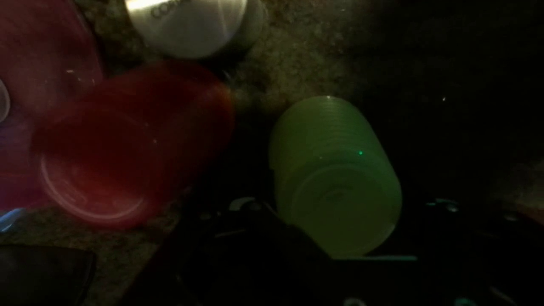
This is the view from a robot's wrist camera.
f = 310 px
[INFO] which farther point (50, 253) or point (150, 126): Point (50, 253).
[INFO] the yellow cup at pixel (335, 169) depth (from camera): 0.13 metres.
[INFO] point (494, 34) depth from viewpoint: 0.19 metres.
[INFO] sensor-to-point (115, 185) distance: 0.12 metres.
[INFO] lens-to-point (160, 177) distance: 0.13 metres.
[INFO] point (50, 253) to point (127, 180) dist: 0.19 metres.
